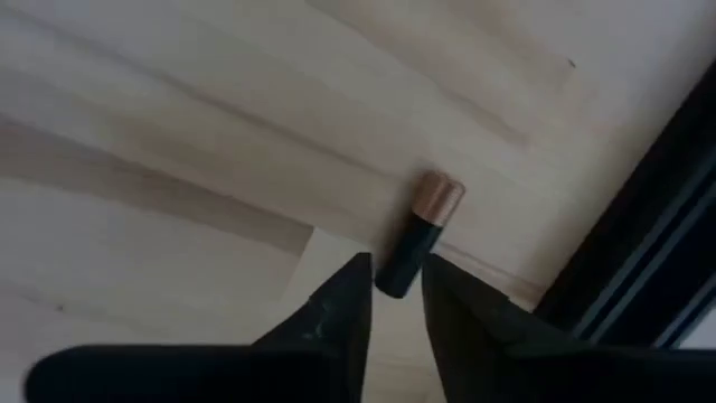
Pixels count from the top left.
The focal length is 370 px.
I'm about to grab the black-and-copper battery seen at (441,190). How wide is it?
Just about 1.4 centimeters.
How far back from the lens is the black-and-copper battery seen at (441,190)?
Depth: 13.5 centimeters.
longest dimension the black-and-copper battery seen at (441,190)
Maybe 5.3 centimeters.
